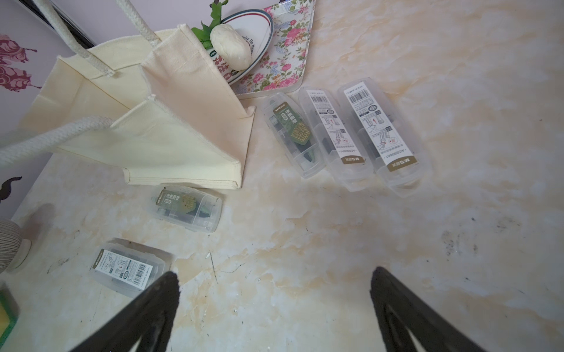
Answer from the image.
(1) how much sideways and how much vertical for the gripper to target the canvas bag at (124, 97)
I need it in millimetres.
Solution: Left 244 mm, up 43 mm
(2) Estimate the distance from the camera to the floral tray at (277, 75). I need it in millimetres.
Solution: About 321 mm
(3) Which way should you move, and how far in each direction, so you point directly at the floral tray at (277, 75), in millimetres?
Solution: Right 1 mm, up 73 mm
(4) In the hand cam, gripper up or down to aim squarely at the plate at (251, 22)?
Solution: Up
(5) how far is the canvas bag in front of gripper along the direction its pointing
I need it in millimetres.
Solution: About 266 mm
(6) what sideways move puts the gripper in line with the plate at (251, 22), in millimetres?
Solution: Left 49 mm
